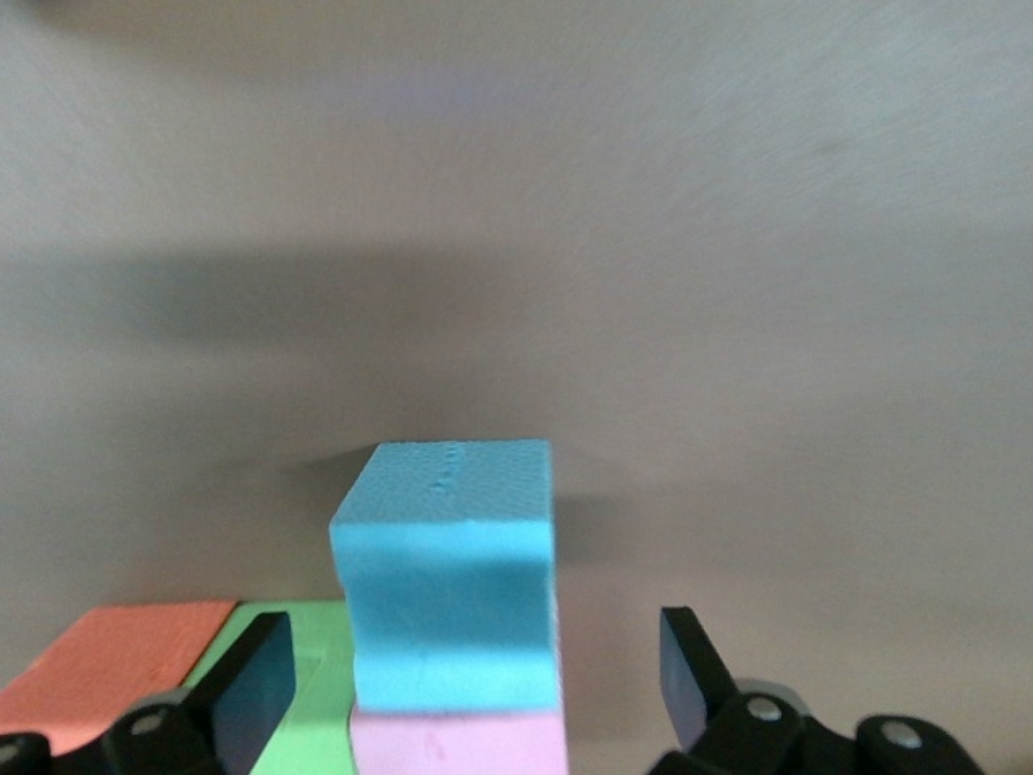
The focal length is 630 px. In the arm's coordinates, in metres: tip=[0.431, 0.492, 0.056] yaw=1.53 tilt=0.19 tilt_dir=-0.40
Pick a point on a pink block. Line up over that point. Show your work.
Pink block: pixel (478, 743)
Going straight down, the gripper lands at: (479, 617)
Offset right in the image ≈ -0.001 m
Offset up in the image ≈ -0.041 m
Image right, in the arm's axes = (cos(yaw), sin(yaw)) = (cos(1.53), sin(1.53)) = (0.041, 0.999)
Image up, in the arm's axes = (-sin(yaw), cos(yaw)) = (-0.999, 0.041)
Move = offset right × image right + offset up × image up = -0.001 × (0.041, 0.999) + (-0.041) × (-0.999, 0.041) = (0.041, -0.003) m
Target = tip + move = (0.431, 0.492) + (0.041, -0.003) = (0.472, 0.489) m
Distance to move = √(0.041² + (-0.003)²) = 0.041 m
Lined up already (within 0.02 m)? 0.041 ≥ 0.02, so no
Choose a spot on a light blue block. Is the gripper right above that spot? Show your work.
Light blue block: pixel (443, 525)
Going straight down, the gripper lands at: (479, 617)
Offset right in the image ≈ -0.008 m
Offset up in the image ≈ 0.027 m
Image right, in the arm's axes = (cos(yaw), sin(yaw)) = (cos(1.53), sin(1.53)) = (0.041, 0.999)
Image up, in the arm's axes = (-sin(yaw), cos(yaw)) = (-0.999, 0.041)
Move = offset right × image right + offset up × image up = -0.008 × (0.041, 0.999) + 0.027 × (-0.999, 0.041) = (-0.027, -0.007) m
Target = tip + move = (0.431, 0.492) + (-0.027, -0.007) = (0.404, 0.485) m
Distance to move = √((-0.027)² + (-0.007)²) = 0.028 m
Lined up (within 0.02 m)? 0.028 ≥ 0.02, so no
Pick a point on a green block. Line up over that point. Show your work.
Green block: pixel (310, 743)
Going straight down, the gripper lands at: (479, 617)
Offset right in the image ≈ -0.049 m
Offset up in the image ≈ -0.042 m
Image right, in the arm's axes = (cos(yaw), sin(yaw)) = (cos(1.53), sin(1.53)) = (0.041, 0.999)
Image up, in the arm's axes = (-sin(yaw), cos(yaw)) = (-0.999, 0.041)
Move = offset right × image right + offset up × image up = -0.049 × (0.041, 0.999) + (-0.042) × (-0.999, 0.041) = (0.040, -0.051) m
Target = tip + move = (0.431, 0.492) + (0.040, -0.051) = (0.471, 0.441) m
Distance to move = √(0.040² + (-0.051)²) = 0.065 m
Lined up already (within 0.02 m)? 0.065 ≥ 0.02, so no
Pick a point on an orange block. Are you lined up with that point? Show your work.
Orange block: pixel (120, 654)
Going straight down, the gripper lands at: (479, 617)
Offset right in the image ≈ -0.131 m
Offset up in the image ≈ -0.044 m
Image right, in the arm's axes = (cos(yaw), sin(yaw)) = (cos(1.53), sin(1.53)) = (0.041, 0.999)
Image up, in the arm's axes = (-sin(yaw), cos(yaw)) = (-0.999, 0.041)
Move = offset right × image right + offset up × image up = -0.131 × (0.041, 0.999) + (-0.044) × (-0.999, 0.041) = (0.039, -0.133) m
Target = tip + move = (0.431, 0.492) + (0.039, -0.133) = (0.470, 0.359) m
Distance to move = √(0.039² + (-0.133)²) = 0.139 m
Lined up (within 0.02 m)? 0.139 ≥ 0.02, so no
